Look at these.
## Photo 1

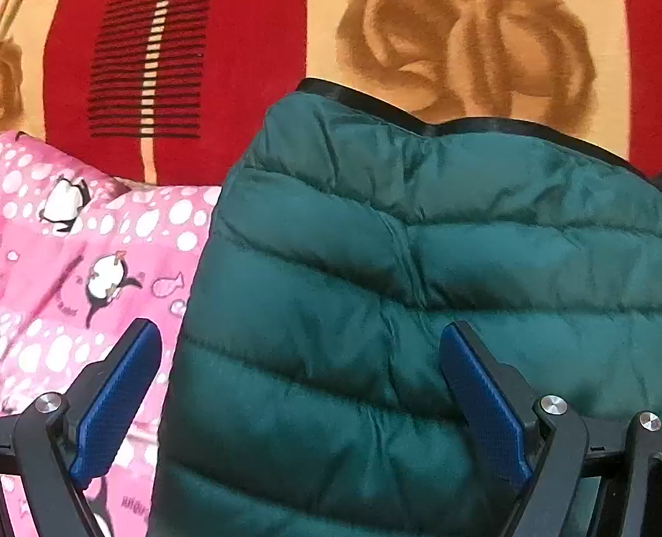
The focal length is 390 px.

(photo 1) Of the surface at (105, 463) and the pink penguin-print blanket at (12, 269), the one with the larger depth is the pink penguin-print blanket at (12, 269).
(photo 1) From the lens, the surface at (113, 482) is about 145 millimetres away.
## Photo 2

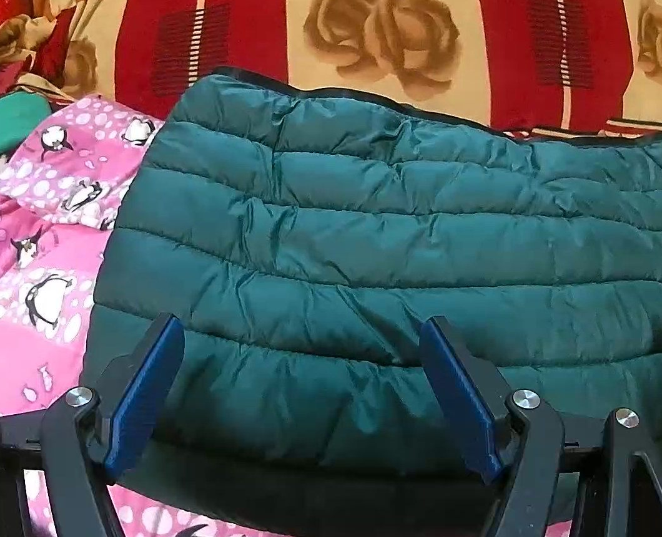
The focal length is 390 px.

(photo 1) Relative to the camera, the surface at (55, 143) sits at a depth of 287 millimetres.
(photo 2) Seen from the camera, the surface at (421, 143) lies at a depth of 218 millimetres.
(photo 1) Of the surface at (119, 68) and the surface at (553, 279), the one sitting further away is the surface at (119, 68).
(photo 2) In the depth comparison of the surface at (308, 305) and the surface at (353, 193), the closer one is the surface at (308, 305).
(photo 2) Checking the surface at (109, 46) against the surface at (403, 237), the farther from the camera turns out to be the surface at (109, 46).
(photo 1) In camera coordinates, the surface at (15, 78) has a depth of 267 millimetres.
